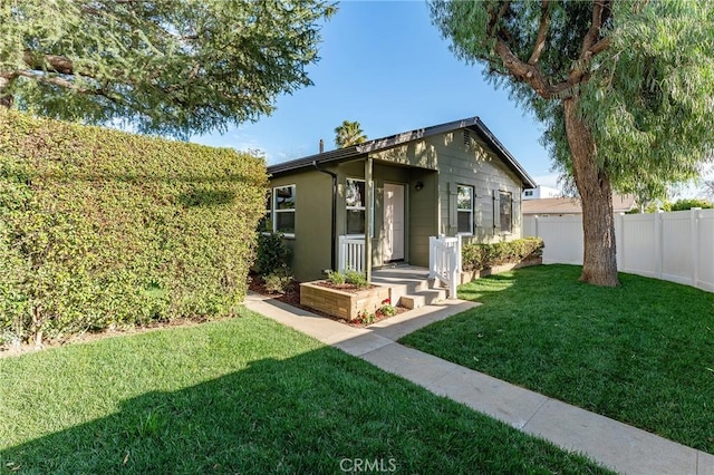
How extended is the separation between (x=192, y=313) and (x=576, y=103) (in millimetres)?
8269

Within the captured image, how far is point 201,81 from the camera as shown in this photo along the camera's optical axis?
838 centimetres

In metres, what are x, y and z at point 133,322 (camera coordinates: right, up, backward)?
(-3.28, -1.25, -4.95)

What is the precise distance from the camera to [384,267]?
9.07 metres

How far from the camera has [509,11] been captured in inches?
324

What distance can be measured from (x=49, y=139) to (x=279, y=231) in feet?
19.3

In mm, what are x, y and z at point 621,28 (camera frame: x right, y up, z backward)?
(4551, 3593, -5789)

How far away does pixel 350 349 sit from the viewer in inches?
178

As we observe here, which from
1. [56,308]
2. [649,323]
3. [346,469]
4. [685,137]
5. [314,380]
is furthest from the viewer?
[685,137]

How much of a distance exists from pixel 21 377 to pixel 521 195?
14079 mm

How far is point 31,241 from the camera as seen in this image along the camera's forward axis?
3980mm

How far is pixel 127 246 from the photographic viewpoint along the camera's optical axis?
470cm

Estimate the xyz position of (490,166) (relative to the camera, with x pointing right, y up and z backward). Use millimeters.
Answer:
(4518, 2401, -11422)

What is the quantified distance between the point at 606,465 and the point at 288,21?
9.28 m

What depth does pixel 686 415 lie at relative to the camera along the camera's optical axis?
293cm

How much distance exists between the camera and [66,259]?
4.24 meters

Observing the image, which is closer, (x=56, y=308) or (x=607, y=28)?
(x=56, y=308)

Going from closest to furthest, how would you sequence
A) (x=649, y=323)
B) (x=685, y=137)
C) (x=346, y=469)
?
(x=346, y=469) < (x=649, y=323) < (x=685, y=137)

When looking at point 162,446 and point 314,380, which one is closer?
point 162,446

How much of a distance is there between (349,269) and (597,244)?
5824 mm

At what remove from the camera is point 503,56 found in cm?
789

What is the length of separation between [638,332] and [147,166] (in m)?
7.40

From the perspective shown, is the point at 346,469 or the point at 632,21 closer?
the point at 346,469
